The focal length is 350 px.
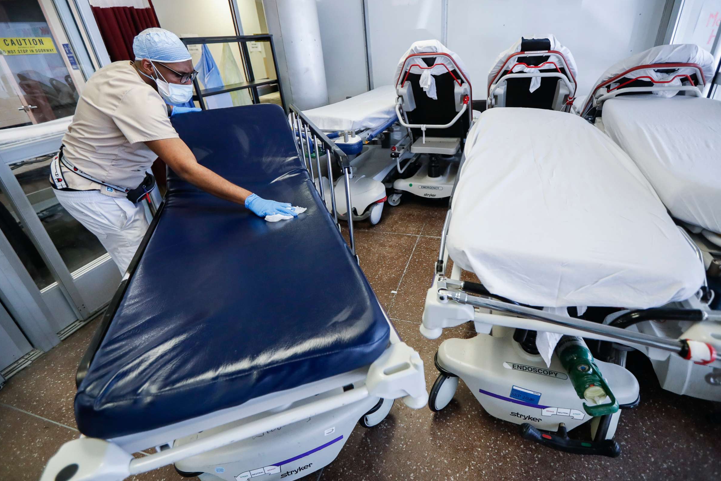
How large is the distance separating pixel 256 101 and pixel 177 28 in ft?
6.42

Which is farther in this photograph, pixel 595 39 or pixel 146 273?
pixel 595 39

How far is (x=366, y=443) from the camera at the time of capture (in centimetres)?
135

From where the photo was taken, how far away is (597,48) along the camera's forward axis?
3308 mm

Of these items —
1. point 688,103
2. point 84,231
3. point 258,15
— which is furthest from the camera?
point 258,15

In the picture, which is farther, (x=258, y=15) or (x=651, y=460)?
(x=258, y=15)

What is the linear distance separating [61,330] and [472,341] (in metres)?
2.23

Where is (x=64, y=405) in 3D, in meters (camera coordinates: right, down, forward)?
(-1.33, 0.74, 1.61)

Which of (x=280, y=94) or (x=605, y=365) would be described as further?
(x=280, y=94)

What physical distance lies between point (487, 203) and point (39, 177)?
2.55m

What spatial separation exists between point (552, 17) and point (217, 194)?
3620 millimetres

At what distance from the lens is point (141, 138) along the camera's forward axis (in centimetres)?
138

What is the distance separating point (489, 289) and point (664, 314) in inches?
16.3

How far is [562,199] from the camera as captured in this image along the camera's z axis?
112cm

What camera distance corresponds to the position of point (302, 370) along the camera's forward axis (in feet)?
2.73

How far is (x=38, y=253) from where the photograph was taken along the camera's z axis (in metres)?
1.98

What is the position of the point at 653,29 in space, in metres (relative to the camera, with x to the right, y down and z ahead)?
(2.68, -1.93, 3.13)

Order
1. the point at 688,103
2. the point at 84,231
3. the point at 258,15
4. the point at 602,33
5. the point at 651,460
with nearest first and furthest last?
the point at 651,460, the point at 688,103, the point at 84,231, the point at 602,33, the point at 258,15

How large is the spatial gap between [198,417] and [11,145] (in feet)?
6.09

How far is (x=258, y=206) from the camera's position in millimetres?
1513

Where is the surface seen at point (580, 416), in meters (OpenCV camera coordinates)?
(0.75, 0.60, 1.18)

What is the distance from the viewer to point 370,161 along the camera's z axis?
3413 millimetres

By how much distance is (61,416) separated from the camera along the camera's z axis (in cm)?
156
